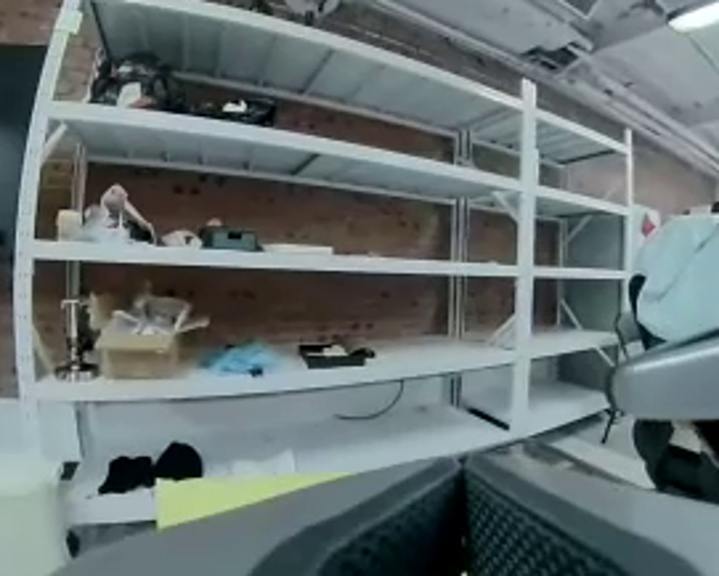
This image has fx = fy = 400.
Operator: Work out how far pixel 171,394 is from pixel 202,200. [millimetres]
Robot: 942 mm.
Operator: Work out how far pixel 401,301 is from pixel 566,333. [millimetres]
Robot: 1112 mm.
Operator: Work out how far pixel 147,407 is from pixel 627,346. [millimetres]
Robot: 2431 mm.
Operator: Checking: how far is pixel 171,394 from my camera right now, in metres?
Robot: 1.250 m.
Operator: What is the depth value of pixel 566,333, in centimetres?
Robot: 233.4 cm.
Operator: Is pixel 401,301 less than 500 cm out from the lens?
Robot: Yes.
